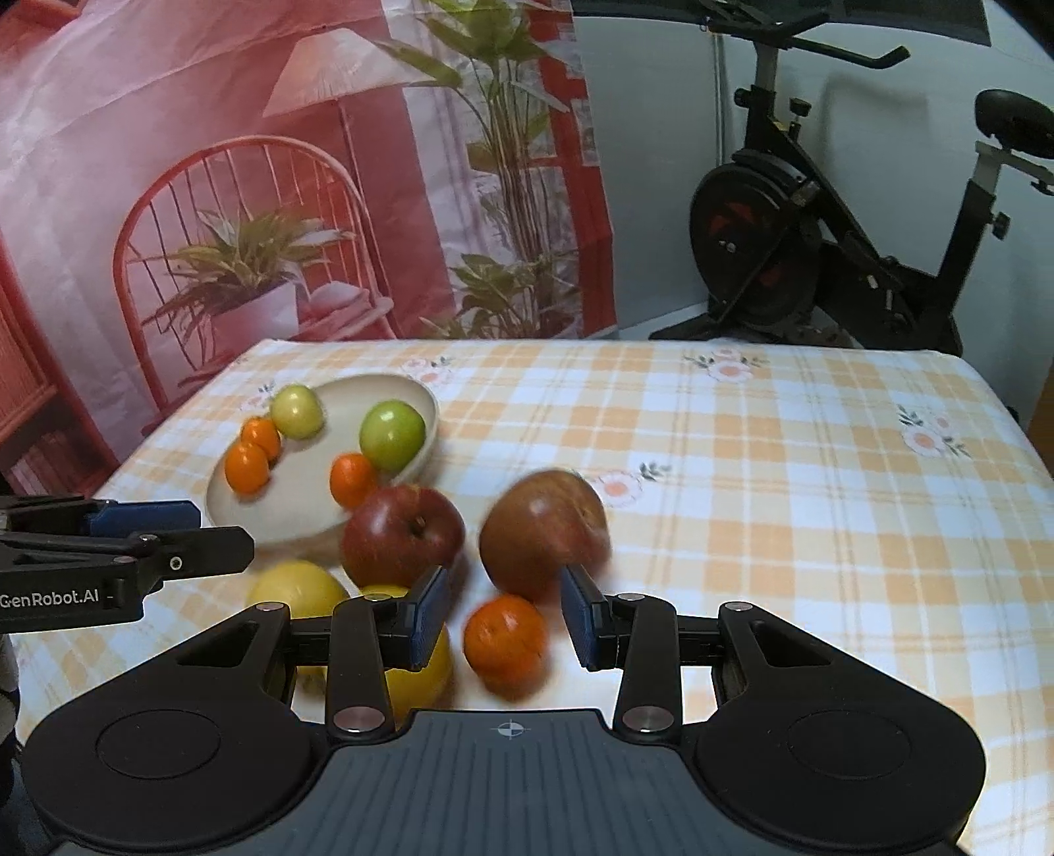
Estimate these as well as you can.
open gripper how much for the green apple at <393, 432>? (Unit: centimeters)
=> 4.6 cm.
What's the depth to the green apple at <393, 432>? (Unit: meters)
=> 0.322 m.
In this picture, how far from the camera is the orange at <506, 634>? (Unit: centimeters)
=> 20.0 cm.
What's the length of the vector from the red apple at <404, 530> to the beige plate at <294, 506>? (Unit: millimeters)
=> 150 mm.
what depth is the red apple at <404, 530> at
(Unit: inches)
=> 9.1 in.
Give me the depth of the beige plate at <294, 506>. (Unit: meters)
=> 0.338 m.
